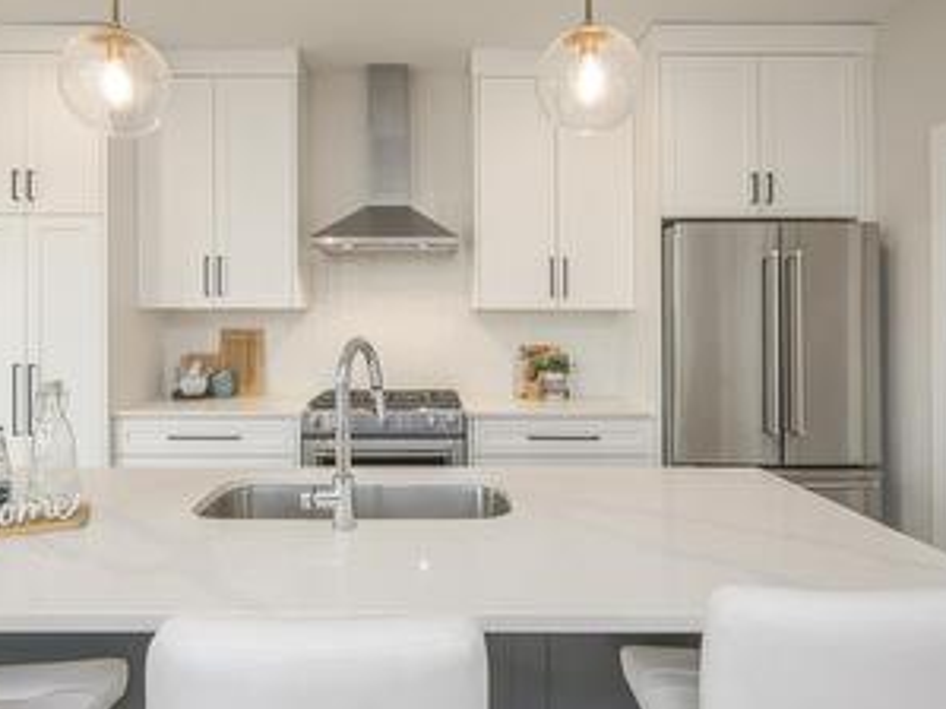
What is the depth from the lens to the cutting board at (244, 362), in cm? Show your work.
Edges: (241, 327), (241, 397)
True size across the line of sight: about 37.0 cm
Size in pixels = 397 - 327 = 70 px
Focal length: about 770 px
Distance from the camera = focal length * true size / size in pixels = 770 * 37.0 / 70 = 407.0 cm
